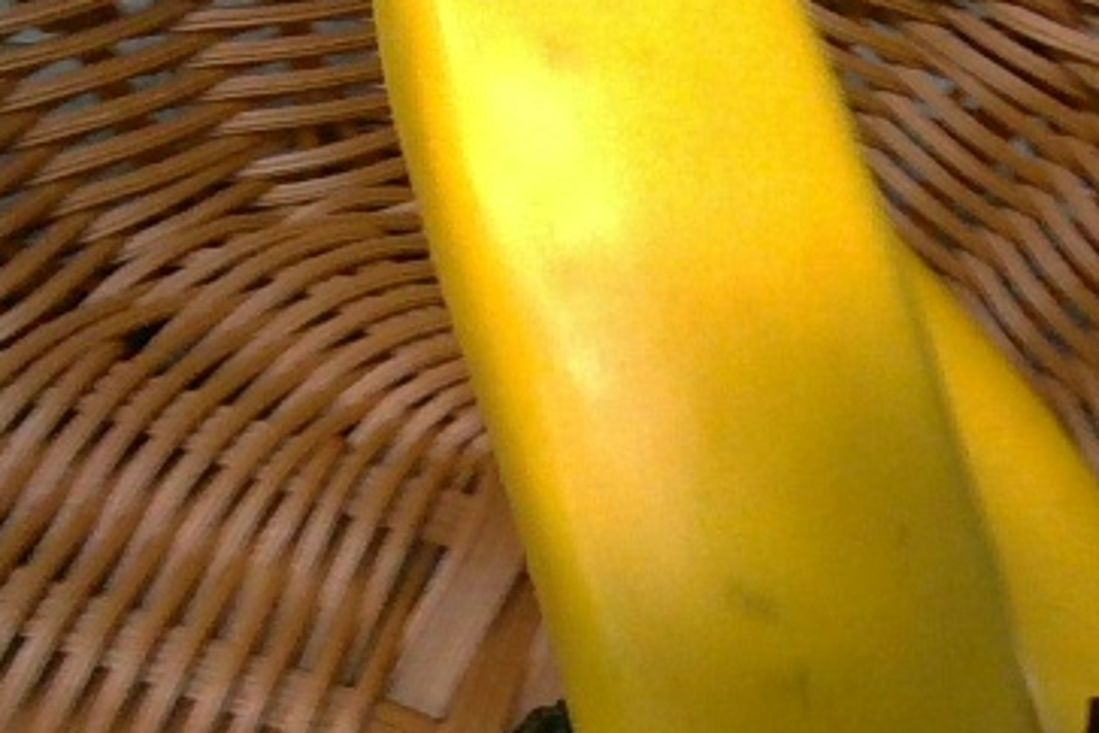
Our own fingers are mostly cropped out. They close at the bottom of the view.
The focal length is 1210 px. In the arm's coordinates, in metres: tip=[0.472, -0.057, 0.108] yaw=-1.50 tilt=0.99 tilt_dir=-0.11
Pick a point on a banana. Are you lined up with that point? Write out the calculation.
Banana: pixel (722, 477)
Going straight down, the gripper lands at: (789, 730)
Gap right in the image: about -0.013 m
Gap up in the image: about 0.012 m
Image right, in the arm's axes = (cos(yaw), sin(yaw)) = (cos(-1.50), sin(-1.50)) = (0.071, -0.997)
Image up, in the arm's axes = (-sin(yaw), cos(yaw)) = (0.997, 0.071)
Move = gap right * image right + gap up * image up = -0.013 * (0.071, -0.997) + 0.012 * (0.997, 0.071) = (0.011, 0.014) m
Goal = tip + move = (0.472, -0.057) + (0.011, 0.014) = (0.483, -0.043) m
Distance to move = sqrt(0.011^2 + 0.014^2) = 0.018 m
Lined up (within 0.02 m)? 0.018 < 0.02, so yes
